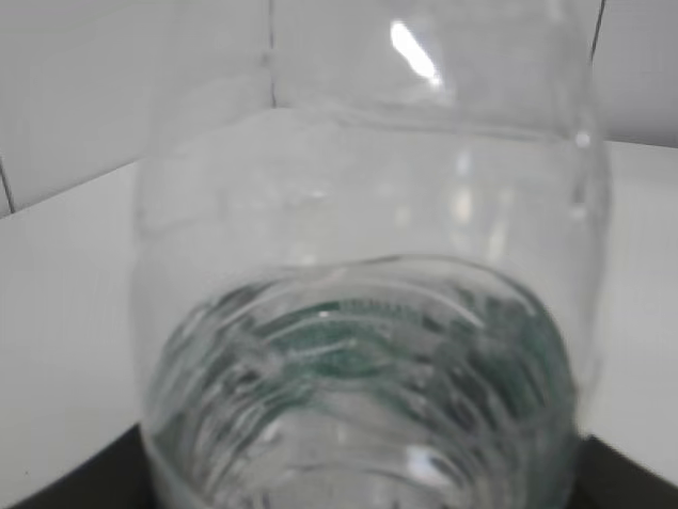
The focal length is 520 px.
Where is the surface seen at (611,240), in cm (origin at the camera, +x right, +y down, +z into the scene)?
(19.8, -1.0, 38.6)

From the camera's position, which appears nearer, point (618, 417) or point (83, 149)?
point (618, 417)

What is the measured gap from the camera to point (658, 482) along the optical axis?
0.235 feet

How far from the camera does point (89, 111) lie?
1.528 ft

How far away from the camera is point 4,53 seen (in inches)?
15.16

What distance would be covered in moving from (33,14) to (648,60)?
59.8 centimetres

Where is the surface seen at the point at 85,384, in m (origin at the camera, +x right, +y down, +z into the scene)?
(-0.118, 0.061, 0.250)

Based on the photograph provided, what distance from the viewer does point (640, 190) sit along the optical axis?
0.470 metres

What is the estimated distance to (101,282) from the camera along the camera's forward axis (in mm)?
329

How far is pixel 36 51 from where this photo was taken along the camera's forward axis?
408 millimetres

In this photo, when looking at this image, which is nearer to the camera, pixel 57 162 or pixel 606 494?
pixel 606 494

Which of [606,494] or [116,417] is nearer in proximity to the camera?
[606,494]

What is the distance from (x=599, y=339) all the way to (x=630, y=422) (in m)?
0.058

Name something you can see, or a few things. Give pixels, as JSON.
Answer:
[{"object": "bottle", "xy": [364, 317]}]

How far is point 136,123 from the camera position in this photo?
0.518 metres

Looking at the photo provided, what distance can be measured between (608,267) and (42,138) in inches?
17.33

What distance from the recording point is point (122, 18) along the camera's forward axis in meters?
0.474

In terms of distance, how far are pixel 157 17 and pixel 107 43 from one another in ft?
0.222
